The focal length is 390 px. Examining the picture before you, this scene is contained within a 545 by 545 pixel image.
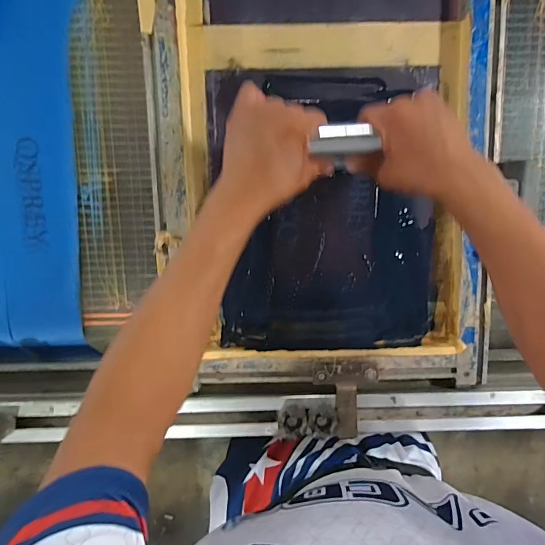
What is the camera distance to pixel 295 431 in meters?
0.46

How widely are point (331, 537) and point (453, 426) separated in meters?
0.29

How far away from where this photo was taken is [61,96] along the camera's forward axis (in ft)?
1.53

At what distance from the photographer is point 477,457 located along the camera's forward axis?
120.4 centimetres

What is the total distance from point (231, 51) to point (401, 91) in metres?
0.20

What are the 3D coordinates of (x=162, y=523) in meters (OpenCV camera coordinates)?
(-0.347, 0.817, 1.304)

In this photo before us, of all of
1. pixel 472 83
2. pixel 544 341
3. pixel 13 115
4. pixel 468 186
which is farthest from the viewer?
pixel 13 115

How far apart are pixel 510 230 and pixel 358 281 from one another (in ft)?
0.69

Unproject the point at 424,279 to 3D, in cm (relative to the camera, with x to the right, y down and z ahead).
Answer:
(19.1, 0.8, 47.0)

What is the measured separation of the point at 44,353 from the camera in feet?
1.78

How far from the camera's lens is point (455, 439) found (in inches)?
47.55

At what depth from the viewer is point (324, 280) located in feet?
1.57

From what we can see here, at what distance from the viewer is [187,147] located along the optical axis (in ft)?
1.51

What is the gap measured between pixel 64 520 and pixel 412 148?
1.159 feet

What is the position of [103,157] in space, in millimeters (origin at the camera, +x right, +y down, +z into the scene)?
(-191, -133, 474)

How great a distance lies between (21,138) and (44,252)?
13.1cm

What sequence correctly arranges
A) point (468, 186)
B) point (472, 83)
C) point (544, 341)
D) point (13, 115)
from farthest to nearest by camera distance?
point (13, 115), point (472, 83), point (468, 186), point (544, 341)

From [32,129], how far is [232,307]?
0.996ft

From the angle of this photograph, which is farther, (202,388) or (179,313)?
(202,388)

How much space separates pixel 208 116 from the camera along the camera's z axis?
1.505ft

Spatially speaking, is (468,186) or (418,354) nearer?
(468,186)

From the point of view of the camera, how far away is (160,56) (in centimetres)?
43.1
